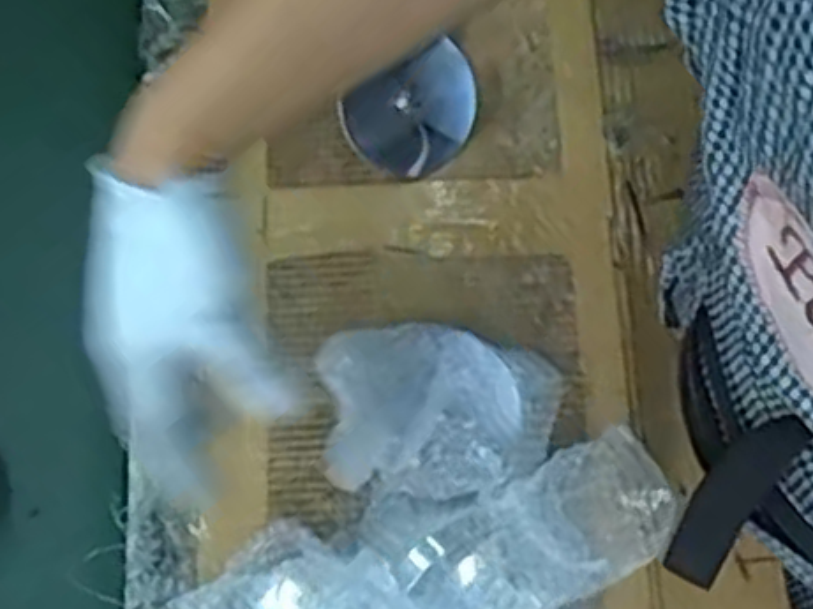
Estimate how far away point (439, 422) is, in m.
0.56
